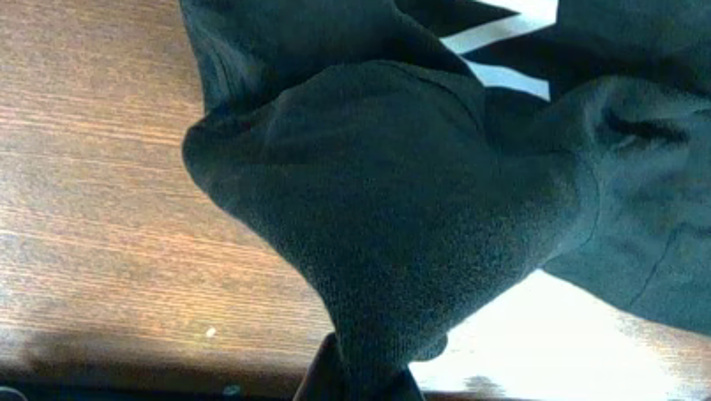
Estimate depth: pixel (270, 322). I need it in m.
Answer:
0.343m from the camera.
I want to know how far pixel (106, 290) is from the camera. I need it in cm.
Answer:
The depth is 31.8cm.
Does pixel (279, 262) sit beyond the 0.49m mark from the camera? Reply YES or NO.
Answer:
NO
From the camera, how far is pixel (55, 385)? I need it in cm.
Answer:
Close to 31.4cm.
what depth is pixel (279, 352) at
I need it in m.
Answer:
About 0.350m.
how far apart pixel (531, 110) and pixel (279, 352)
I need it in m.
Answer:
Just about 0.204m.
